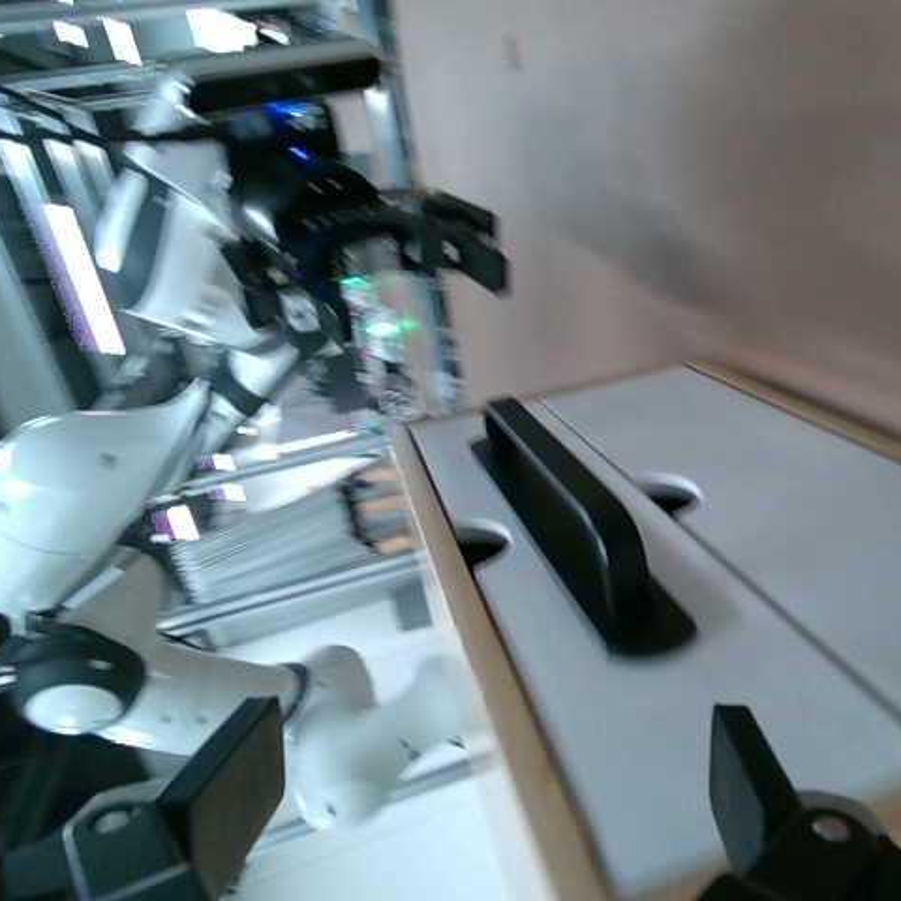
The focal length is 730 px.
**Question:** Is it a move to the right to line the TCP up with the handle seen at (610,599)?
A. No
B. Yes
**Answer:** B

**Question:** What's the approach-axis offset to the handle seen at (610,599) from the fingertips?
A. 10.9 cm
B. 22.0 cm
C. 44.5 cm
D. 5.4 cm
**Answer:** D

